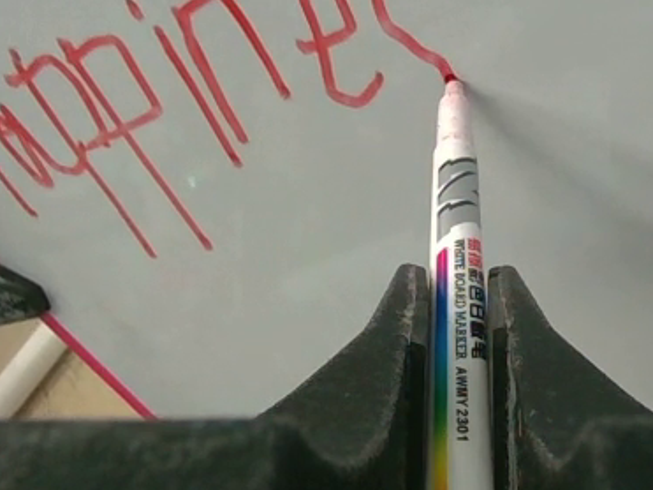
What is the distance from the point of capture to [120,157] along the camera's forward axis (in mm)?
265

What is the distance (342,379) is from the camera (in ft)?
0.348

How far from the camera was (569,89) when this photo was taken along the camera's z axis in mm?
188

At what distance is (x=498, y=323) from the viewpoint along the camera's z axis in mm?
121

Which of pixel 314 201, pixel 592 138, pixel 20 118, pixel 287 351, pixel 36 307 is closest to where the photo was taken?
pixel 592 138

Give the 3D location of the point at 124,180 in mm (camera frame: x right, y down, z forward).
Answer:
(-66, -22, 271)

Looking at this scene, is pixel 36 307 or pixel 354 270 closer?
pixel 354 270

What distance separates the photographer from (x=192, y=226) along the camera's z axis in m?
0.273

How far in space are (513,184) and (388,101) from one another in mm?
42

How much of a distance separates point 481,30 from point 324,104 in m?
0.053

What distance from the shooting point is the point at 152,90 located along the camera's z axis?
0.242m

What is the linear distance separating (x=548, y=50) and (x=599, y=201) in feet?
0.157

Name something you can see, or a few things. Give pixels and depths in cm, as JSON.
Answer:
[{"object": "white marker", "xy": [456, 279], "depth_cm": 13.0}]

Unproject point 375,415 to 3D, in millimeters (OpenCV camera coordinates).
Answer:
(6, 20, 92)

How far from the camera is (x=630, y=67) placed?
17.8 centimetres

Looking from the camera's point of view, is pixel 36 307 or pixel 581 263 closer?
pixel 581 263

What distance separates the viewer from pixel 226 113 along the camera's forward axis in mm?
237

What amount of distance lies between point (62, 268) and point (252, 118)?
0.391ft
